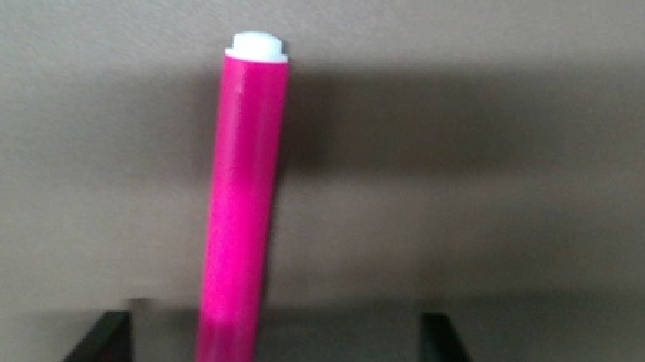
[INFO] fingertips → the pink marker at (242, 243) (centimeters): 4.2
